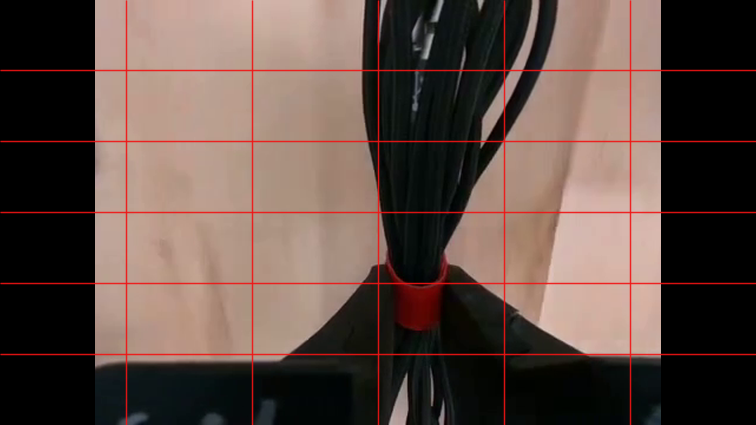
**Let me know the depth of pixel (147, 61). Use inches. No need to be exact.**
5 inches

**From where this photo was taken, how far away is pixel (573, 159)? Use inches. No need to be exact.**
6 inches

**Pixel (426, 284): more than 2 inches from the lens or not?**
yep

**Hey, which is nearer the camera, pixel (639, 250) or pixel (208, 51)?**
pixel (208, 51)

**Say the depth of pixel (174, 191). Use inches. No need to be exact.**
6 inches

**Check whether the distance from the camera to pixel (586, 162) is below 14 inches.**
yep

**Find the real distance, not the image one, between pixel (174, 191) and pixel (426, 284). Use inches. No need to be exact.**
4 inches

